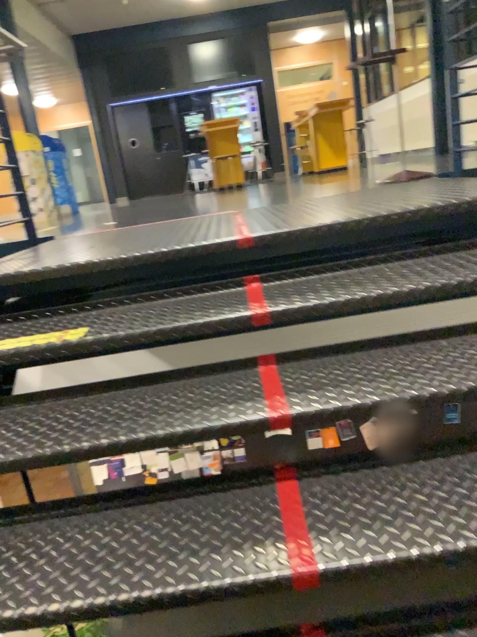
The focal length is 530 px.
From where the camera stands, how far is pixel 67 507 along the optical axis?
1.27m

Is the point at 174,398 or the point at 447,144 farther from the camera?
the point at 447,144

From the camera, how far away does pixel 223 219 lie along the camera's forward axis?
243cm

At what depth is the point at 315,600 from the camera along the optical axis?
38.5 inches

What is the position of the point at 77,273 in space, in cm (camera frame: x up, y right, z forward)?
(13, -53, 177)

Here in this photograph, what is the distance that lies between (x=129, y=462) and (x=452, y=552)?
0.71 m

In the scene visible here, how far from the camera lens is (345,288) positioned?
1544 millimetres

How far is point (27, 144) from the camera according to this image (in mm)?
2795

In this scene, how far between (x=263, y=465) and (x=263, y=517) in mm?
155

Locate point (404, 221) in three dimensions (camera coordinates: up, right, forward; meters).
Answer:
(0.30, 0.56, 1.78)

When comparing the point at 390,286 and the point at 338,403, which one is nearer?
the point at 338,403

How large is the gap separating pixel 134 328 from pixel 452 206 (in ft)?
3.68

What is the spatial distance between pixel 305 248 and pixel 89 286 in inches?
30.3

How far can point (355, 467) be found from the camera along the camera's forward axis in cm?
125

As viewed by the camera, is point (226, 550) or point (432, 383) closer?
point (226, 550)

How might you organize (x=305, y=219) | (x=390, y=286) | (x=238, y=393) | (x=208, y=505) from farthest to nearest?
1. (x=305, y=219)
2. (x=390, y=286)
3. (x=238, y=393)
4. (x=208, y=505)

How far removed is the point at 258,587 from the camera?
3.21ft

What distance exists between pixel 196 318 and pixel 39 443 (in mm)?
515

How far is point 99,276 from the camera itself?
1.80 m

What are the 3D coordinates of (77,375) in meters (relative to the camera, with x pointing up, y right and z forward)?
(-0.29, -0.72, 2.39)

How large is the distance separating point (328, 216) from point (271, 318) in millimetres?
609

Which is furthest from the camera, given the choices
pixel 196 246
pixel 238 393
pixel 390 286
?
pixel 196 246

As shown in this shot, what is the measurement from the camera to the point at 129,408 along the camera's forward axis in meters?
1.38
